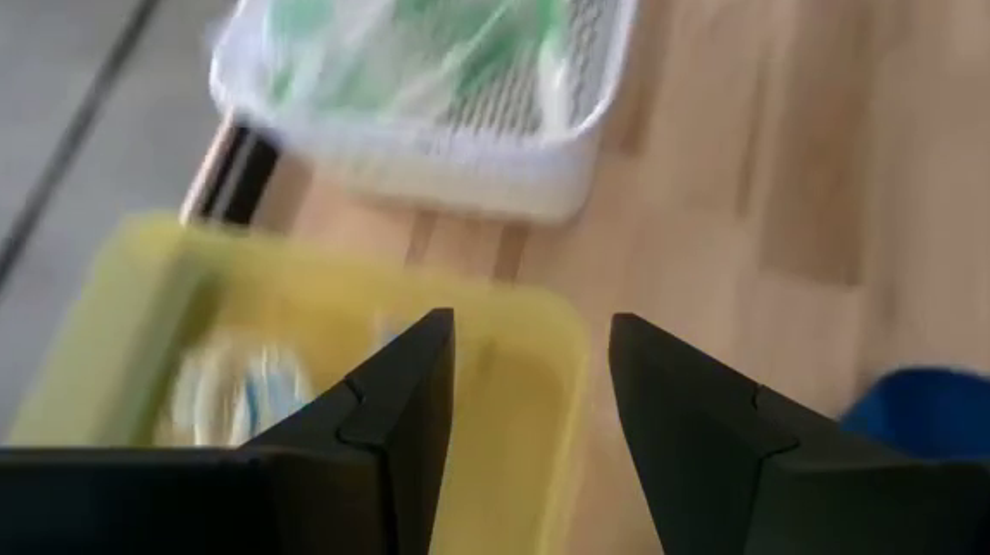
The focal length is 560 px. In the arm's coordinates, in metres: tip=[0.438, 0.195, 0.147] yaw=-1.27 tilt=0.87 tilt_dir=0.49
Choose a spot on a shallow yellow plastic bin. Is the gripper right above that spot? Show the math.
Shallow yellow plastic bin: at (183, 280)
Spot straight below the gripper: (579, 446)
Gap right in the image ≈ -0.164 m
Gap up in the image ≈ 0.070 m
Image right, in the arm's axes = (cos(yaw), sin(yaw)) = (cos(-1.27), sin(-1.27)) = (0.296, -0.955)
Image up, in the arm's axes = (-sin(yaw), cos(yaw)) = (0.955, 0.296)
Move = gap right × image right + gap up × image up = -0.164 × (0.296, -0.955) + 0.070 × (0.955, 0.296) = (0.018, 0.177) m
Target = tip + move = (0.438, 0.195) + (0.018, 0.177) = (0.456, 0.372) m
Length of the move = √(0.018² + 0.177²) = 0.178 m
Lined up (within 0.02 m)? 0.178 ≥ 0.02, so no
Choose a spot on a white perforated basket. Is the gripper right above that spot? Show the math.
White perforated basket: at (475, 161)
Spot straight below the gripper: (579, 446)
Gap right in the image ≈ -0.024 m
Gap up in the image ≈ 0.083 m
Image right, in the arm's axes = (cos(yaw), sin(yaw)) = (cos(-1.27), sin(-1.27)) = (0.296, -0.955)
Image up, in the arm's axes = (-sin(yaw), cos(yaw)) = (0.955, 0.296)
Move = gap right × image right + gap up × image up = -0.024 × (0.296, -0.955) + 0.083 × (0.955, 0.296) = (0.072, 0.047) m
Target = tip + move = (0.438, 0.195) + (0.072, 0.047) = (0.510, 0.242) m
Length of the move = √(0.072² + 0.047²) = 0.086 m
Lined up (within 0.02 m)? 0.086 ≥ 0.02, so no
